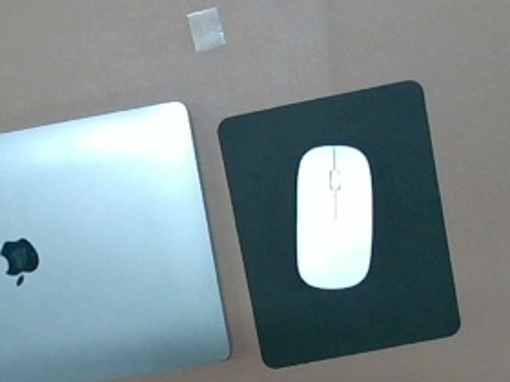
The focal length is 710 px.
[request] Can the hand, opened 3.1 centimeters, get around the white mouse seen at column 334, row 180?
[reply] No
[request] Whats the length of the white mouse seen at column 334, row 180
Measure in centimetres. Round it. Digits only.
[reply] 11
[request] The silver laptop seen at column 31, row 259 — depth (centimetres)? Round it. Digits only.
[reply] 57
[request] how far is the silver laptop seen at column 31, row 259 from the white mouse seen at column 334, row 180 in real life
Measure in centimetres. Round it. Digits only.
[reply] 25
